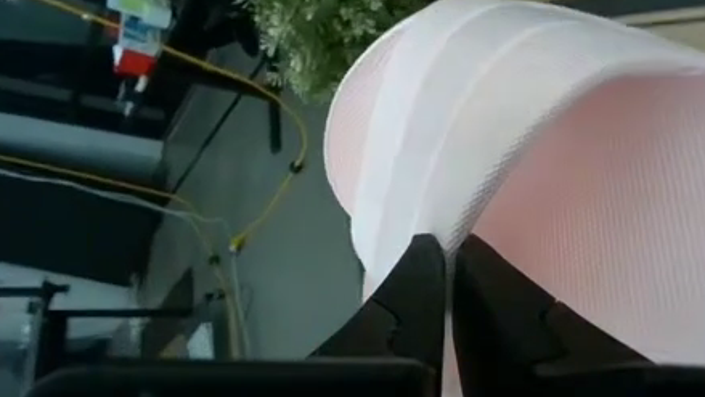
### Looking at this photo, is the point at (x=174, y=396) or the point at (x=368, y=312) farther from where the picture was taken? Answer in JSON.
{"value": "point at (x=368, y=312)"}

### Would you say the point at (x=95, y=293) is behind the point at (x=206, y=352), depth-wise, from the camera's view? Answer in JSON.
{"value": true}

### Which of the point at (x=603, y=163) and the point at (x=24, y=274) is at the greater distance from the camera? Answer in JSON.
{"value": "point at (x=24, y=274)"}

### Looking at this photo, what's the depth of the point at (x=79, y=251) (meters)? No need to be exact. Answer in JSON.
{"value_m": 4.6}

